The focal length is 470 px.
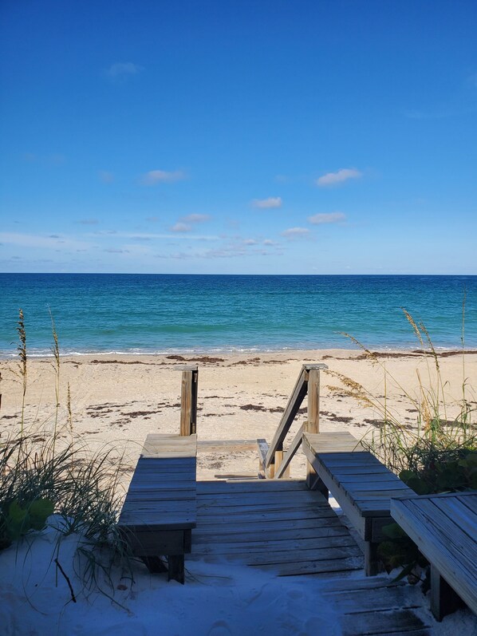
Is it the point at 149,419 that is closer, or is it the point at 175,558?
the point at 175,558

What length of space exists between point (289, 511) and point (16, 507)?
1.92 meters

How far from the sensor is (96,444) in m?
7.24

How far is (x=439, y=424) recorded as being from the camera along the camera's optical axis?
3.60 meters

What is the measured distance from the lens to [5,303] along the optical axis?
3778cm

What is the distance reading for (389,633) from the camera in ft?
6.88

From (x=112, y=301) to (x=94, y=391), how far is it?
95.8ft

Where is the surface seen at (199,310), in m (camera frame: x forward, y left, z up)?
(32.34, 2.66, 0.49)

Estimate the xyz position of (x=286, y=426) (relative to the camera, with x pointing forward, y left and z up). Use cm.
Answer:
(476, -49, -110)

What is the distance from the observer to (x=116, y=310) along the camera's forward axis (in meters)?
31.5

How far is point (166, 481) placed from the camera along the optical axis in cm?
298

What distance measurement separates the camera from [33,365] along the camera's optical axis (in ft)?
46.9

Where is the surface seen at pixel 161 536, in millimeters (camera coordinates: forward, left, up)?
(2369, 387, -1099)

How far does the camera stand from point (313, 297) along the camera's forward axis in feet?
154

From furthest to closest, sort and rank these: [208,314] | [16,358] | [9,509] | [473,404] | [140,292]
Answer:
[140,292] → [208,314] → [16,358] → [473,404] → [9,509]

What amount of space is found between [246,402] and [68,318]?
21.0m

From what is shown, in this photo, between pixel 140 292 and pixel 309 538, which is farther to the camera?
pixel 140 292

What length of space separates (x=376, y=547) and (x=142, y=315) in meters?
27.3

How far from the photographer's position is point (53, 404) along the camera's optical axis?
970 cm

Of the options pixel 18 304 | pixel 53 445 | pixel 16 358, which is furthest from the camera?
pixel 18 304

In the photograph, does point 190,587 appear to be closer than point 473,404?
Yes

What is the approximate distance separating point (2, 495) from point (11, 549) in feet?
0.91

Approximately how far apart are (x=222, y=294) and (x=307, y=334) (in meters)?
28.4
